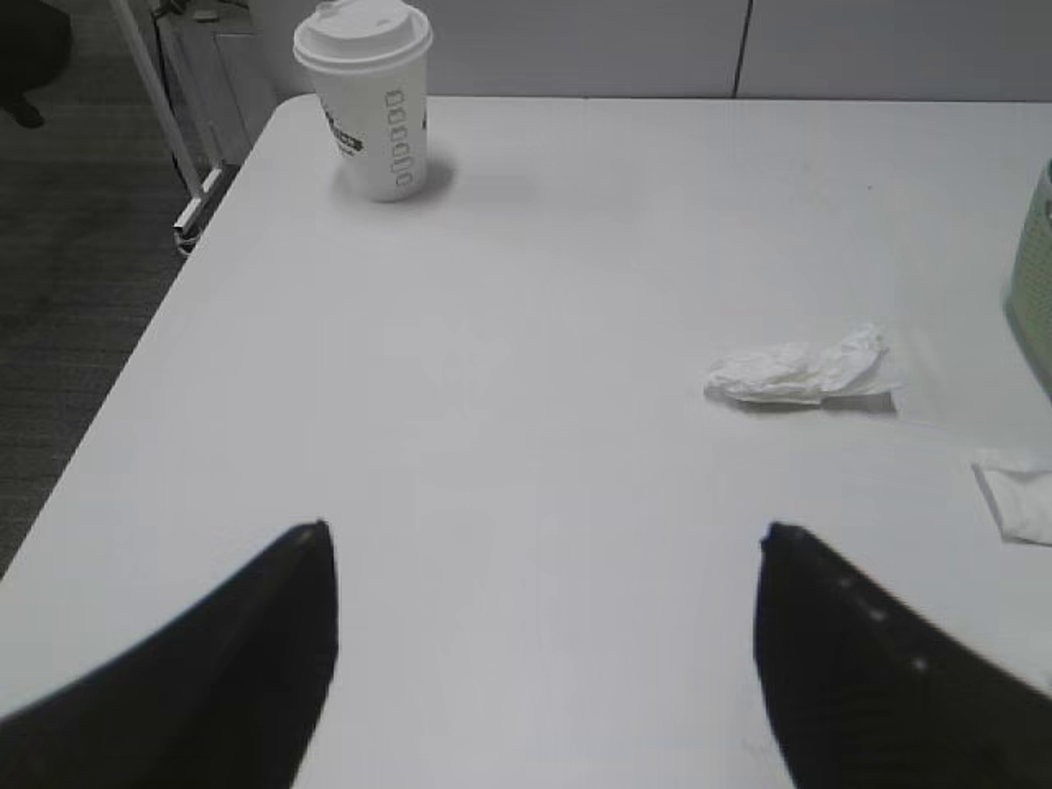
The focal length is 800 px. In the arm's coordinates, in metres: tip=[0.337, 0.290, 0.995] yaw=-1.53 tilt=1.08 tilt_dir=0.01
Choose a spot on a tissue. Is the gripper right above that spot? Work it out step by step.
Tissue: at (798, 373)
Spot straight below the gripper: below the image
Offset right in the image ≈ 0.155 m
Offset up in the image ≈ 0.238 m
Image right, in the arm's axes = (cos(yaw), sin(yaw)) = (cos(-1.53), sin(-1.53)) = (0.041, -0.999)
Image up, in the arm's axes = (-sin(yaw), cos(yaw)) = (0.999, 0.041)
Move = offset right × image right + offset up × image up = 0.155 × (0.041, -0.999) + 0.238 × (0.999, 0.041) = (0.244, -0.145) m
New position = tip + move = (0.337, 0.290) + (0.244, -0.145) = (0.581, 0.145) m
Distance to move = √(0.244² + (-0.145)²) = 0.284 m
Lined up (within 0.02 m)? 0.284 ≥ 0.02, so no
